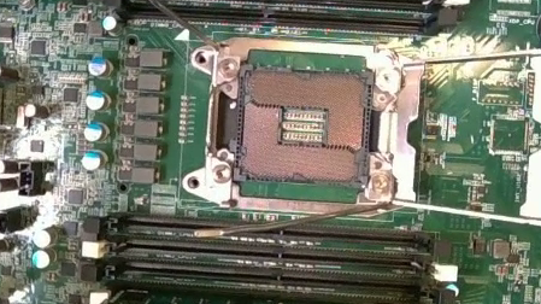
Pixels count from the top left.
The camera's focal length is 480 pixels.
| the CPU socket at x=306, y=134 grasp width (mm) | 86 |
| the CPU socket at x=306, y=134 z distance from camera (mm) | 213 |
